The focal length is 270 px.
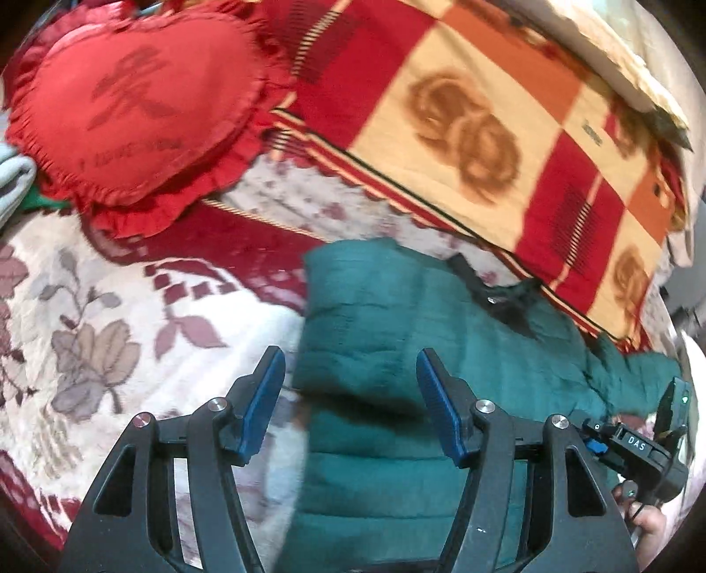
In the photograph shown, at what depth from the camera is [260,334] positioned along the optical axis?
0.786 ft

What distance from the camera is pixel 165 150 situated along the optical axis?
0.767 ft

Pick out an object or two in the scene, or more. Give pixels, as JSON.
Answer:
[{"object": "blanket", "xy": [591, 132]}, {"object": "red heart cushion", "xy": [133, 102]}]

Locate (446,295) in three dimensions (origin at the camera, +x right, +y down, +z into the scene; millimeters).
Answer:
(95, 6, 256)

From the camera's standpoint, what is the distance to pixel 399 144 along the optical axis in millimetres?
320

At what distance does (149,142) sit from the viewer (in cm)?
21.5

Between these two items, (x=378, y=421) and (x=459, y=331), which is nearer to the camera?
(x=378, y=421)

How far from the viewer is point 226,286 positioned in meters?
0.27

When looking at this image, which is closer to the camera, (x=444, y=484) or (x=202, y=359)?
(x=444, y=484)

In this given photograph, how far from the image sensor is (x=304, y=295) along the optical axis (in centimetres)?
28.9

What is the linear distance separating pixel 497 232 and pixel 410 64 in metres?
0.27

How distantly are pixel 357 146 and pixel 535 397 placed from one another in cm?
35.4

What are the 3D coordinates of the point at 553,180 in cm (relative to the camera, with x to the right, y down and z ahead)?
(33.6, -18.0, 32.8)

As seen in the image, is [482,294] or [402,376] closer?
[402,376]

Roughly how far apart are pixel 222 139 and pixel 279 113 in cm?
8.9

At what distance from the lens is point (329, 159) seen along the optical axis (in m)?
0.32

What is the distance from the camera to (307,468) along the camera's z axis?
155 mm

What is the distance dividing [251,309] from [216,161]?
8.28 inches
